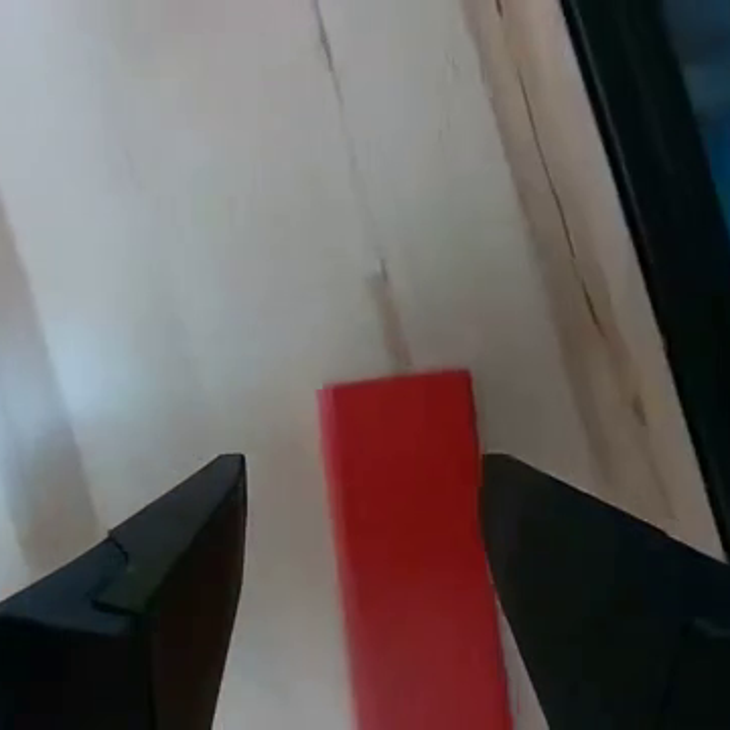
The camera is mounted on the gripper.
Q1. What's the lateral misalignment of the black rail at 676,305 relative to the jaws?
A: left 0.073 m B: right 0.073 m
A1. B: right 0.073 m

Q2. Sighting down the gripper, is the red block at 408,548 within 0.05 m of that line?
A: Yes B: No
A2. A: Yes

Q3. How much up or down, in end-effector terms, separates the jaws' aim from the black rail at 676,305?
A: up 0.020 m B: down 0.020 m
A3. A: up 0.020 m

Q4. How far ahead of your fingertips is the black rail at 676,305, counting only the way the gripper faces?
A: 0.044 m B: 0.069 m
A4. A: 0.044 m

